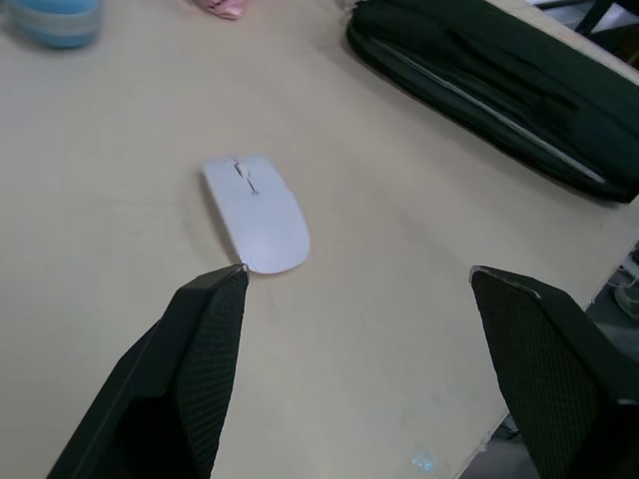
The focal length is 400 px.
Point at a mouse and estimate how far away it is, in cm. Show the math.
Pixel: (258, 211)
Edges: (225, 225), (293, 196)
Apparent size = sqrt((293 - 225)^2 + (225 - 196)^2) = 74 px
Actual size: about 5.5 cm
Depth = focal length * actual size / apparent size = 400 * 5.5 / 74 = 29.7 cm
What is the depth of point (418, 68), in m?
0.434
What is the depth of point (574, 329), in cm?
6.6
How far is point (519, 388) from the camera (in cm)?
7.8
